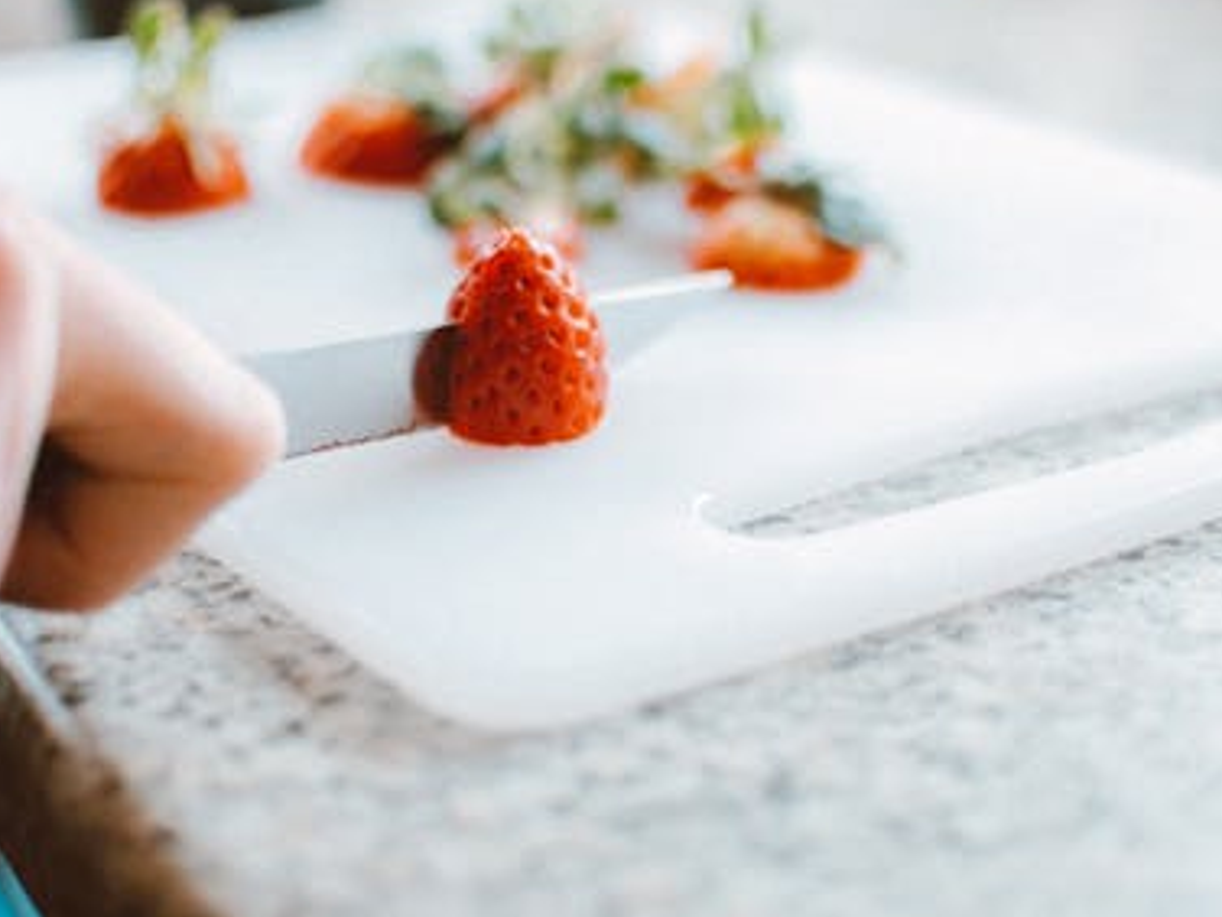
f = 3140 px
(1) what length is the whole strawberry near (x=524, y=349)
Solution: Estimated 33 mm.
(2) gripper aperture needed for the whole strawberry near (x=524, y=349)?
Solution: About 23 mm.
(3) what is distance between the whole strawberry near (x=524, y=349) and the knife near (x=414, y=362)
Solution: Just about 18 mm.
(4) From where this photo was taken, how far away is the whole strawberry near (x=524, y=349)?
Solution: The camera is 480 mm from the whole strawberry near (x=524, y=349).
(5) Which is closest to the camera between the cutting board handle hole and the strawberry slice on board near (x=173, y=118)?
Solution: The cutting board handle hole is in front.
